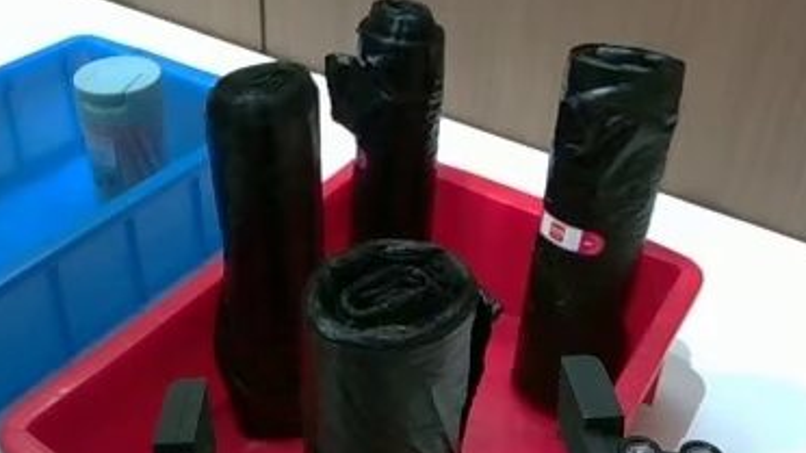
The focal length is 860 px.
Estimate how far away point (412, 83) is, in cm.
37.3
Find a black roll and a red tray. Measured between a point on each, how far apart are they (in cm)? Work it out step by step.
Black roll: at (401, 315), depth ≈ 21.0 cm
Red tray: at (83, 423), depth ≈ 30.9 cm
Difference in the image plane ≈ 12.8 cm
Depth difference = 30.9 - 21.0 = 9.9 cm
Distance = √(difference in the image plane² + depth difference²) = √(12.8² + 9.9²) = 16.2 cm
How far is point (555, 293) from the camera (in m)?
0.358
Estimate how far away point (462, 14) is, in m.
0.586
